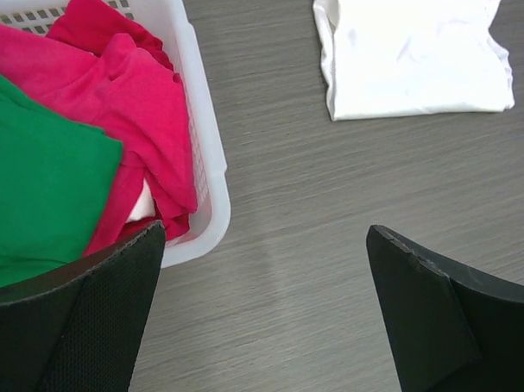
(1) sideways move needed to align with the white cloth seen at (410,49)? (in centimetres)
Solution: 16.9 centimetres to the right
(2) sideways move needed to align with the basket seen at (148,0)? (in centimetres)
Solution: 11.4 centimetres to the left
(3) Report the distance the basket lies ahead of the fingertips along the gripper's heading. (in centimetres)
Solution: Around 25.5 centimetres
